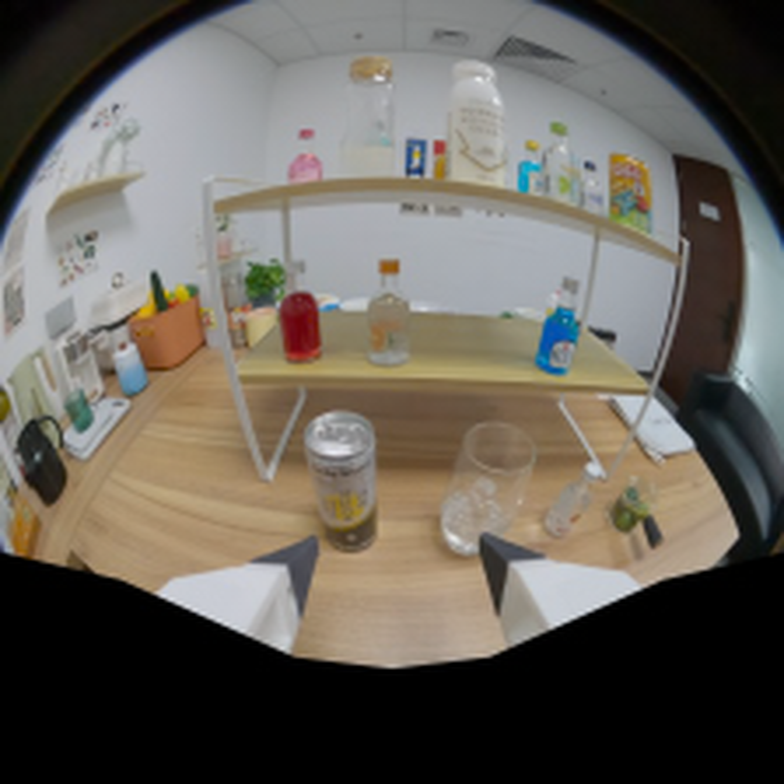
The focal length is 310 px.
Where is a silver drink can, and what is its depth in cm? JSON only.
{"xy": [344, 481], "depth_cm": 22.1}
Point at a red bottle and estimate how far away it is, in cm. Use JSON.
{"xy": [302, 327], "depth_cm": 27.2}
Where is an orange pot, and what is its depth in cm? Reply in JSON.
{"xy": [169, 330], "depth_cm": 57.0}
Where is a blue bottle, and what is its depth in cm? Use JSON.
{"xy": [558, 334], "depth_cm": 26.3}
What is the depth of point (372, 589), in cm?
24.9
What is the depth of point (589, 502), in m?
0.255
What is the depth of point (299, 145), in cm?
143.4
